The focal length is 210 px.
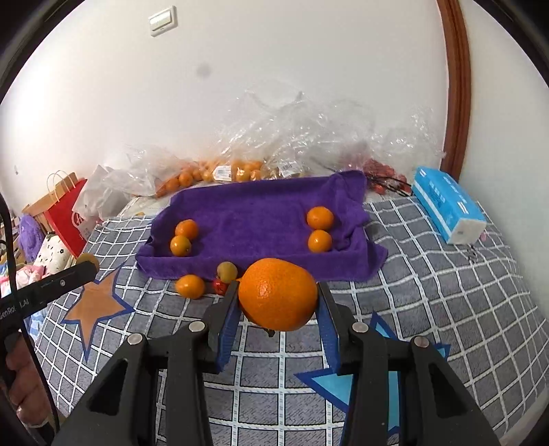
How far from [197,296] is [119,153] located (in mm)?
666

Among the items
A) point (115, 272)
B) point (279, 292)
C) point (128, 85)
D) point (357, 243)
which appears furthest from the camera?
point (128, 85)

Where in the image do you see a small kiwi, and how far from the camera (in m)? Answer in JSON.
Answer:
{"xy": [226, 272], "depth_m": 0.238}

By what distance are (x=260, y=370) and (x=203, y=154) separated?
1.667 ft

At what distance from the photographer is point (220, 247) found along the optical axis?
32.0cm

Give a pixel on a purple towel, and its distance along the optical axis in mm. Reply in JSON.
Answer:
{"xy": [254, 213], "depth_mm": 380}

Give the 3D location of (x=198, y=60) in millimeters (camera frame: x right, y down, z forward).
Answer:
(-209, -452, 383)

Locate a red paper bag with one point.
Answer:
[67, 216]

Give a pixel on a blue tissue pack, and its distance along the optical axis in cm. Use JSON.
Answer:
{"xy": [448, 204], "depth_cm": 25.2}

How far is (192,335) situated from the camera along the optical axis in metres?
0.070

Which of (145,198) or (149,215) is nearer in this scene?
(149,215)

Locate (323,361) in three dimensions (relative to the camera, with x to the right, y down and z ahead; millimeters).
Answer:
(44, 125, 176)

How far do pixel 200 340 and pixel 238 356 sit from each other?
0.146 meters

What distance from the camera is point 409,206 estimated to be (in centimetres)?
33.2

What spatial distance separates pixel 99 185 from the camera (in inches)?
18.94

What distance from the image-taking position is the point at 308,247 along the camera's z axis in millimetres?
293

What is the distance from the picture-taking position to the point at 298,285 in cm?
9.9

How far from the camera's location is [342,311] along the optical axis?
0.088 metres

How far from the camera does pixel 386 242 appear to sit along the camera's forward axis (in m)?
0.280

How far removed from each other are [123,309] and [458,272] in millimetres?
483

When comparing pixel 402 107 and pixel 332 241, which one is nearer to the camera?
pixel 332 241
